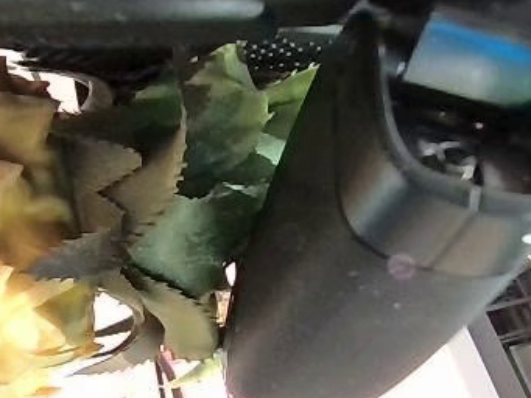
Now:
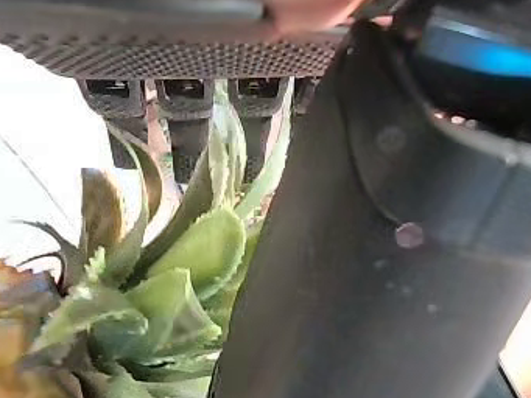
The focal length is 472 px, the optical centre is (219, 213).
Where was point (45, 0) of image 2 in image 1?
on the gripper
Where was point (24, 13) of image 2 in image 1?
on the gripper
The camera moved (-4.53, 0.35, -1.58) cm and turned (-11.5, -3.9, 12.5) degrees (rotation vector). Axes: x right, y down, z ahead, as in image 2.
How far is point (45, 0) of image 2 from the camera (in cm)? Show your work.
Match in image 1: it moves with the camera, so can't triangulate
Estimated depth ≈ 5.5 cm
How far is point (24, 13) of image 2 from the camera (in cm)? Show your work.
Match in image 1: it moves with the camera, so can't triangulate
Estimated depth ≈ 5.8 cm
